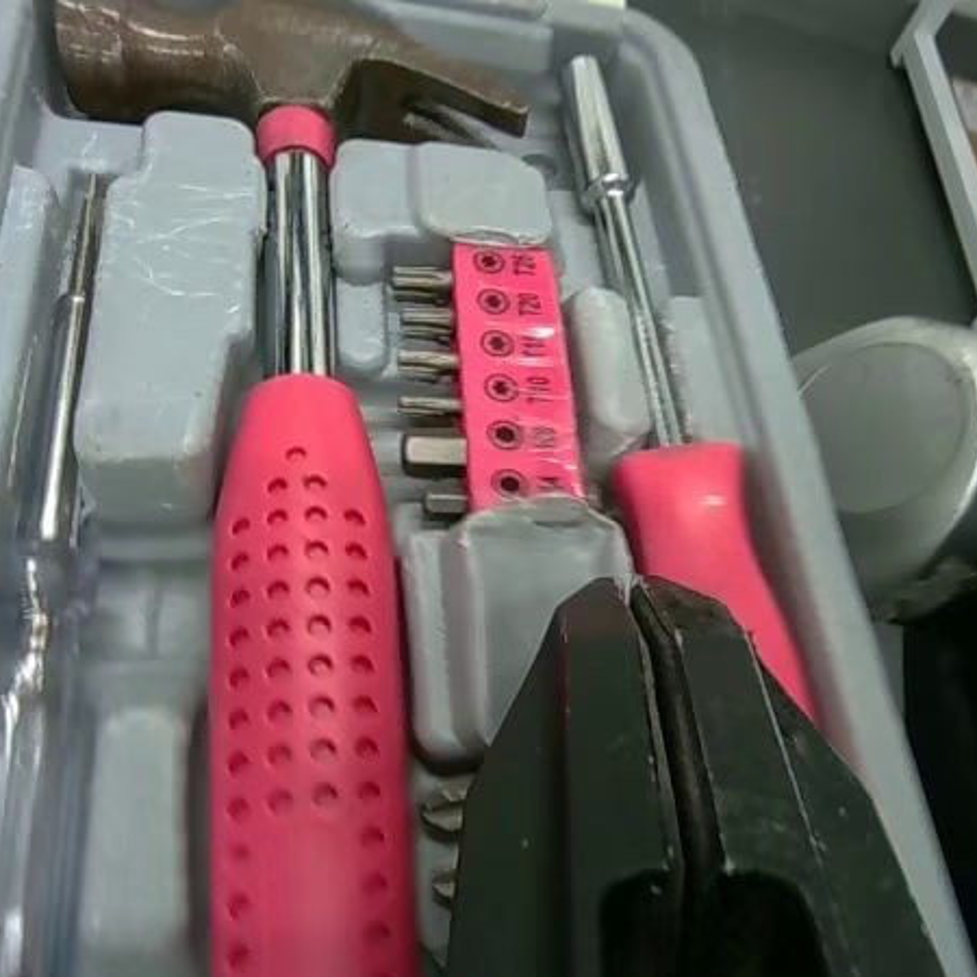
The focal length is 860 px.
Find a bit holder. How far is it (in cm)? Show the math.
Pixel: (504, 370)
Opposite edges: (460, 377), (567, 363)
Size in pixels = sqrt((567 - 460)^2 + (377 - 363)^2) = 108 px
Physical size: about 1.6 cm
Distance from the camera = focal length * physical size / size in pixels = 860 * 1.6 / 108 = 12.7 cm
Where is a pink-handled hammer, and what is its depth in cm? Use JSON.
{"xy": [305, 630], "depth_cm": 9.3}
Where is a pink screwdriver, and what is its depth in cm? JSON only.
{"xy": [695, 524], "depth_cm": 11.3}
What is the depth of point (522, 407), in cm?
11.7
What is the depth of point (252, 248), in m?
0.120
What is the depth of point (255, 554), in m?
0.096
